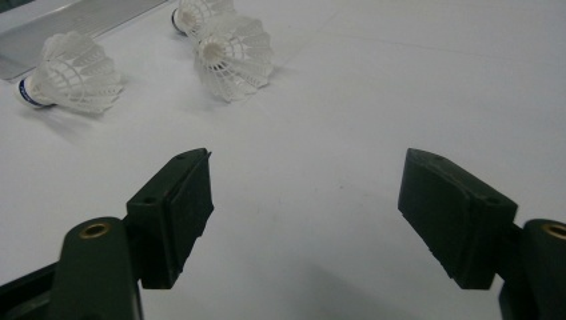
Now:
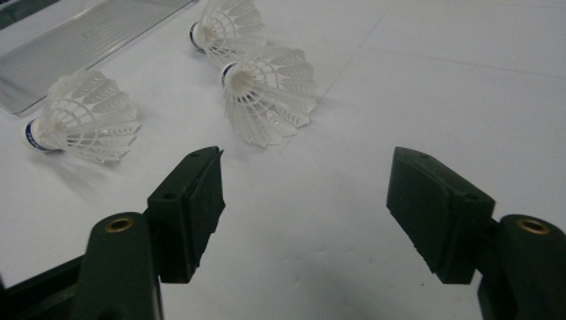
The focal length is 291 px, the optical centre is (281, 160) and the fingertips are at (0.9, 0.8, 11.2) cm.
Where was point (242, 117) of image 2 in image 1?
[212, 78]
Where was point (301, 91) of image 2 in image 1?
[261, 58]
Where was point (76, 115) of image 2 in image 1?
[66, 76]
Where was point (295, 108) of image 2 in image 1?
[256, 73]
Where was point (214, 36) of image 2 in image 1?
[193, 21]
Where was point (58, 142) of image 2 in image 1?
[48, 95]
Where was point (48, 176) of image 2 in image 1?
[37, 126]
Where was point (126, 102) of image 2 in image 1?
[111, 67]
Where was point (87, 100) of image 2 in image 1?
[76, 63]
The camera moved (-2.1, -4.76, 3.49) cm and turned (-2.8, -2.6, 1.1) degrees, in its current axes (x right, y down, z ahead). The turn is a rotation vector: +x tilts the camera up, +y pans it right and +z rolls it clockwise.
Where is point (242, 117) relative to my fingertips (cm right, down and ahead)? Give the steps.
Same point in image 1: (212, 78)
Lens distortion: small
Corrected for the turn = (212, 78) rotated by (2.8, 2.6, -1.1) degrees = (223, 65)
Disparity in y = 65 - 117 = -52 px
Pixels from centre = 65 - 160 = -95 px
Depth = (focal length * move down - pixels from centre * move ahead) / disparity = (291 * (-4.76) - (-95) * 3.49) / (-52) = (-1385.16 - (-331.55)) / (-52) = -1053.61 / (-52) = 20.3 cm
Right of the camera = (x - centre x) * depth / focal length = (242 - 281) * 20.3 / 291 = -2.7 cm
Down from the camera = (y - centre y) * depth / focal length = (117 - 160) * 20.3 / 291 = -3.0 cm
Offset = (right, down, depth) - fingertips = (-2.7, -3.0, 20.3) - (0.9, 0.8, 11.2) = (-3.6, -3.8, 9.1) cm
Is that point where the fingertips would close? no
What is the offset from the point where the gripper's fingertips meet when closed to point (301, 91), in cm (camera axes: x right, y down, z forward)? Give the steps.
Same point in image 1: (261, 58)
Lens distortion: small
Corrected for the turn = (261, 58) rotated by (2.8, 2.6, -1.1) degrees = (272, 42)
Disparity in y = 42 - 91 = -49 px
Pixels from centre = 42 - 160 = -118 px
Depth = (focal length * move down - pixels from centre * move ahead) / disparity = (291 * (-4.76) - (-118) * 3.49) / (-49) = (-1385.16 - (-411.82)) / (-49) = -973.34 / (-49) = 19.9 cm
Right of the camera = (x - centre x) * depth / focal length = (301 - 281) * 19.9 / 291 = 1.4 cm
Down from the camera = (y - centre y) * depth / focal length = (91 - 160) * 19.9 / 291 = -4.7 cm
Offset = (right, down, depth) - fingertips = (1.4, -4.7, 19.9) - (0.9, 0.8, 11.2) = (0.5, -5.5, 8.7) cm
Is that point where the fingertips would close? no
